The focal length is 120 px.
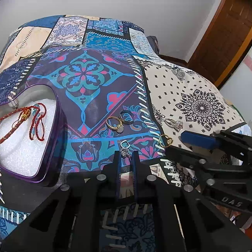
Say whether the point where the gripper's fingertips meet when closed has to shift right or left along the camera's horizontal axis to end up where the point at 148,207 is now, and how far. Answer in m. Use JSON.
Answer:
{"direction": "right", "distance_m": 0.021}

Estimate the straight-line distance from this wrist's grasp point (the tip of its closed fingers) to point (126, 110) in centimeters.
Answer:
6.5

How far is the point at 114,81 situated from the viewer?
0.170 m

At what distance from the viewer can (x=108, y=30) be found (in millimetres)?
446

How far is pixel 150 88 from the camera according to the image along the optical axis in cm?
19.6

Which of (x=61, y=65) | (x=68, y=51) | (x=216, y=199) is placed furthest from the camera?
(x=68, y=51)

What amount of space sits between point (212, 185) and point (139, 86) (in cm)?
16.9

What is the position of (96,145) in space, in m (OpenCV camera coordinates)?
(-0.032, 0.021, 0.124)

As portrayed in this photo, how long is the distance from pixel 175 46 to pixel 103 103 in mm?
1982

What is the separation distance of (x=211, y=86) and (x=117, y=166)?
306 millimetres

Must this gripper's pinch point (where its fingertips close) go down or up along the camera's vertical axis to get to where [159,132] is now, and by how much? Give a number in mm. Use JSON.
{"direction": "up", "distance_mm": 24}

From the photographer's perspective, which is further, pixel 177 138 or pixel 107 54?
pixel 107 54

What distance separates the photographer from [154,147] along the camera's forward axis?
0.142m

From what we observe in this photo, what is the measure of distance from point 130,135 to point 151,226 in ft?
0.354

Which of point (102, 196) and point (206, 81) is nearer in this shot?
point (102, 196)

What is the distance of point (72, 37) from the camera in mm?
357

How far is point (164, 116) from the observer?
192 mm

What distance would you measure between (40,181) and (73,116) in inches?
3.35

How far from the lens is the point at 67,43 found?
33.4cm

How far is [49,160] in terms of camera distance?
7.5cm

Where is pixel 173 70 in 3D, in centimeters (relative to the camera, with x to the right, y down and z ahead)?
(11.7, -13.6, 25.3)

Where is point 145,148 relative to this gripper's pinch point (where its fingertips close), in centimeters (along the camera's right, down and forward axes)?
(2.2, -0.7, 0.8)

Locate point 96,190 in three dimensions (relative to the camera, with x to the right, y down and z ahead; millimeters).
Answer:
(-18, 39, 63)

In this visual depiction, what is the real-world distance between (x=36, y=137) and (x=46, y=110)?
0.092ft

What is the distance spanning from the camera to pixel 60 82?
0.470 feet

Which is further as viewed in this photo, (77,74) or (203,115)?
(203,115)

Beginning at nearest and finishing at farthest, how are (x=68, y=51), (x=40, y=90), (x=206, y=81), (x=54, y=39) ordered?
(x=40, y=90)
(x=68, y=51)
(x=206, y=81)
(x=54, y=39)
